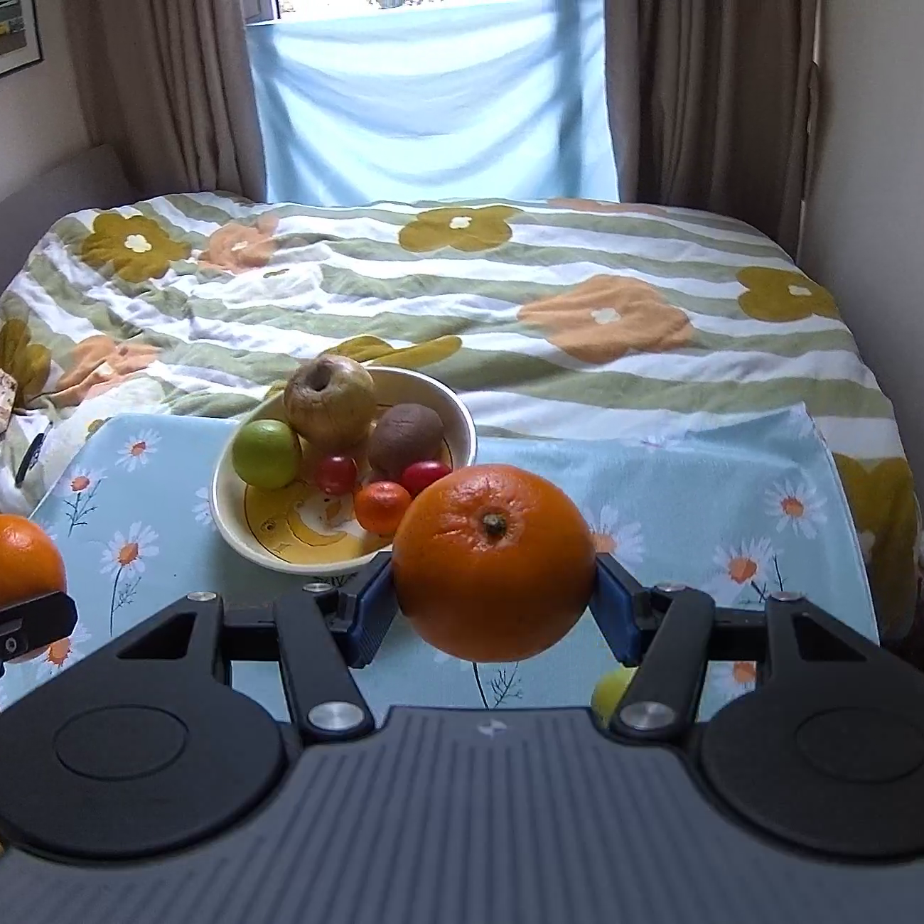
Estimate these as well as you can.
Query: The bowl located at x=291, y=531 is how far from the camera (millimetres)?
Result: 352 mm
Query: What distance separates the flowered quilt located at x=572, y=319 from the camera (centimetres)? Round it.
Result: 85 cm
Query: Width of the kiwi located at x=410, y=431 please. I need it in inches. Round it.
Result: 2 in
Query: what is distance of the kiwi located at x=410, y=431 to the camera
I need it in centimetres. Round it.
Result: 37 cm
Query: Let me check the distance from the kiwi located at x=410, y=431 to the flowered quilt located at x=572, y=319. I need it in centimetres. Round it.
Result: 55 cm
